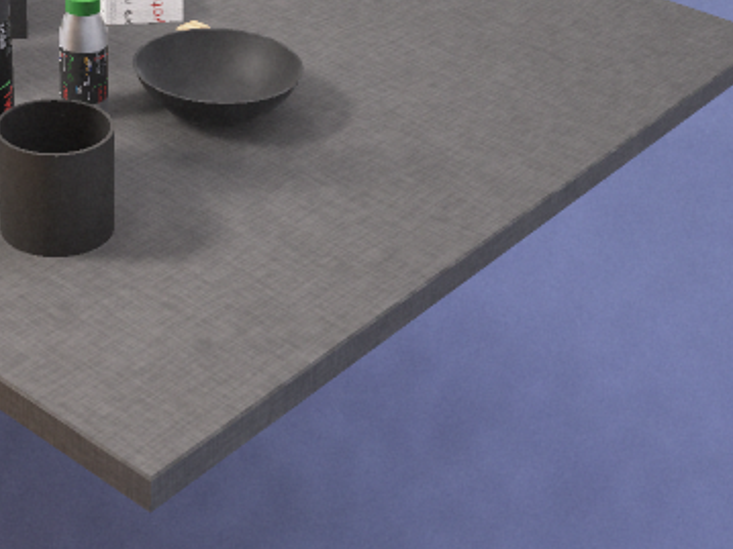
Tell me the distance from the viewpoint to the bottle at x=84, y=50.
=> 45.5 in
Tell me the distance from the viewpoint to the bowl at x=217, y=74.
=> 50.0 in
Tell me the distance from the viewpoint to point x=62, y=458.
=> 67.5 in
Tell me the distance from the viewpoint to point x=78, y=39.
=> 45.3 in
